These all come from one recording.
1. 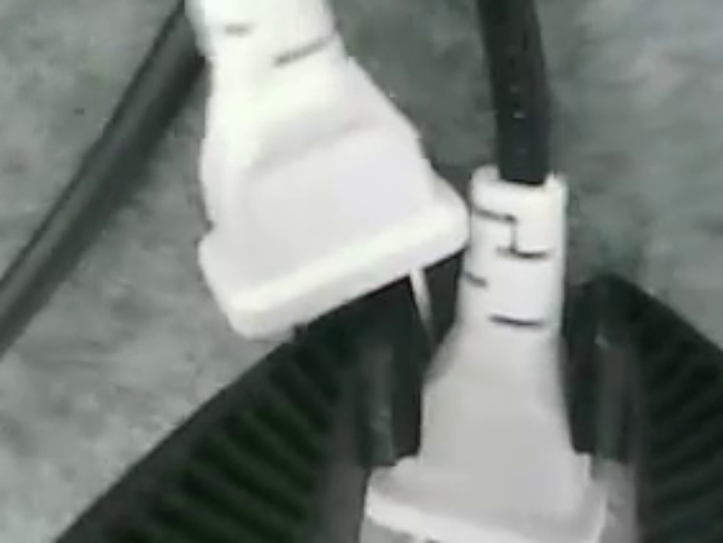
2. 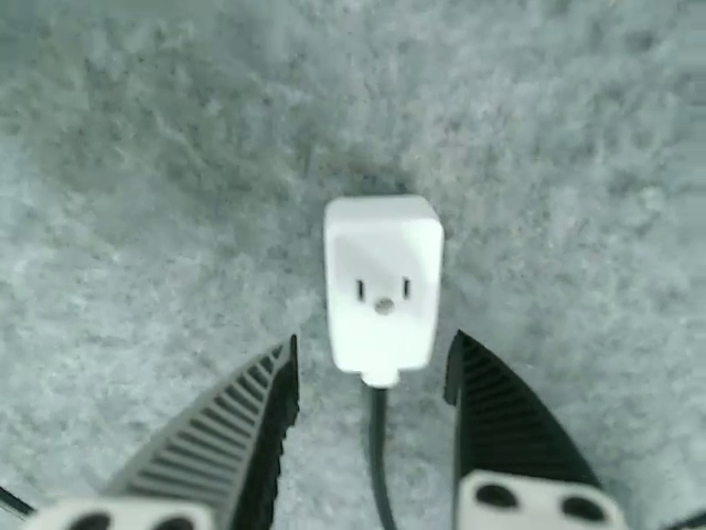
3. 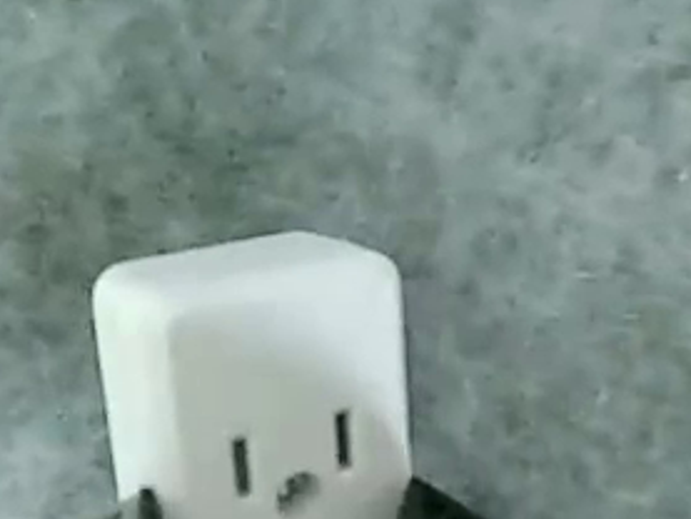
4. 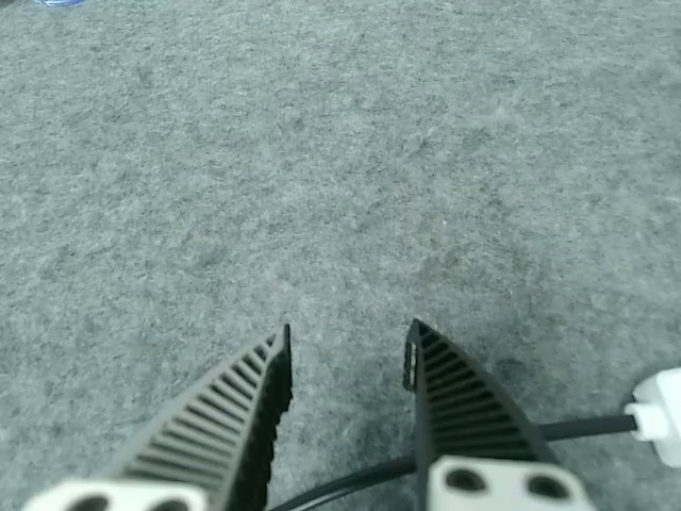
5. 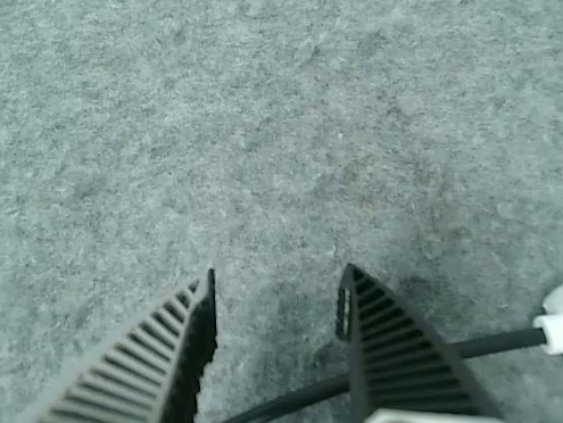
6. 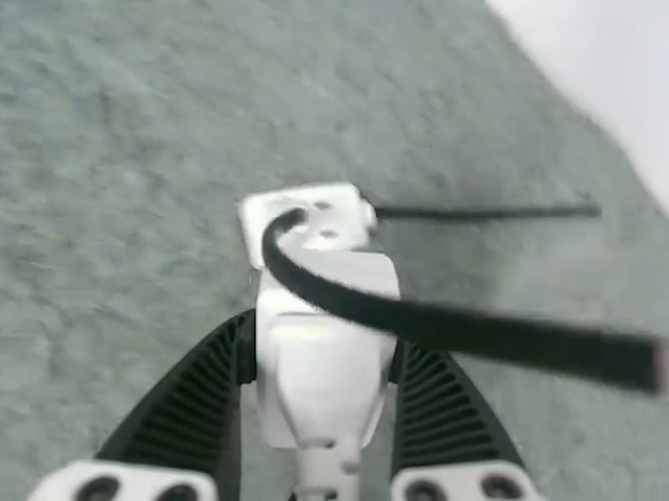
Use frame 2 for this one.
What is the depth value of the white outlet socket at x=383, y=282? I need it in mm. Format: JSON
{"result_mm": 141}
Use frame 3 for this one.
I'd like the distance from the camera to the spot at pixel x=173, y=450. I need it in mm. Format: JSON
{"result_mm": 114}
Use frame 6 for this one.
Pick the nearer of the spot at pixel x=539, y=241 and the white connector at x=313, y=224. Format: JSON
{"result": "white connector at x=313, y=224"}
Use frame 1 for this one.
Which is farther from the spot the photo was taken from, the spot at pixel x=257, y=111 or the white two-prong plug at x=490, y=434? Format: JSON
{"result": "white two-prong plug at x=490, y=434"}
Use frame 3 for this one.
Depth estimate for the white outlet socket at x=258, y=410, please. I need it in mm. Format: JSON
{"result_mm": 116}
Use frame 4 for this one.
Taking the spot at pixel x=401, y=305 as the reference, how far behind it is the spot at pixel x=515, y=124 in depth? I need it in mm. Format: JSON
{"result_mm": 50}
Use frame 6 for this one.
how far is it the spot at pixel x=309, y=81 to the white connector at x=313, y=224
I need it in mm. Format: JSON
{"result_mm": 75}
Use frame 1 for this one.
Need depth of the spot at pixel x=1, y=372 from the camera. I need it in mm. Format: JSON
{"result_mm": 170}
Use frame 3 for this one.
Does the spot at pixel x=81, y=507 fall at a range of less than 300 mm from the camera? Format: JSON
{"result": true}
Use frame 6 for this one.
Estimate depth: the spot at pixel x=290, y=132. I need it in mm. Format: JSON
{"result_mm": 222}
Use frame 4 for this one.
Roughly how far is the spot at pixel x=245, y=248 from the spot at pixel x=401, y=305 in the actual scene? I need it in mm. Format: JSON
{"result_mm": 76}
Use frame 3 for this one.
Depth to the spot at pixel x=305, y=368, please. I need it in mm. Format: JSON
{"result_mm": 118}
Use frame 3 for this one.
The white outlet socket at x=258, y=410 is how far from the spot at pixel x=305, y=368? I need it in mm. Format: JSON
{"result_mm": 7}
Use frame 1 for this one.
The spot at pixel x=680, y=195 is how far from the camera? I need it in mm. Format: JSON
{"result_mm": 127}
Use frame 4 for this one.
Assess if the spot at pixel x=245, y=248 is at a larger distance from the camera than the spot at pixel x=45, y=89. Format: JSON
{"result": false}
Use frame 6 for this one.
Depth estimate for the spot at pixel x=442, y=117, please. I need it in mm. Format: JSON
{"result_mm": 255}
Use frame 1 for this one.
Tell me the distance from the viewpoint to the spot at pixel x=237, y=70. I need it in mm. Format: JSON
{"result_mm": 108}
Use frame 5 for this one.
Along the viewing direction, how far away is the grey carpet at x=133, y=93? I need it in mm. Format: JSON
{"result_mm": 238}
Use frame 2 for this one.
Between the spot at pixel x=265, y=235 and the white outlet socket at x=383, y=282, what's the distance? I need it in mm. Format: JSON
{"result_mm": 40}
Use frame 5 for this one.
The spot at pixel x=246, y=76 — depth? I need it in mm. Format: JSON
{"result_mm": 240}
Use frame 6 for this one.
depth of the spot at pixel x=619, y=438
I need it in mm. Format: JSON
{"result_mm": 287}
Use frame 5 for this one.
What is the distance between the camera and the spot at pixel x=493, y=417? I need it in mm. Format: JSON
{"result_mm": 85}
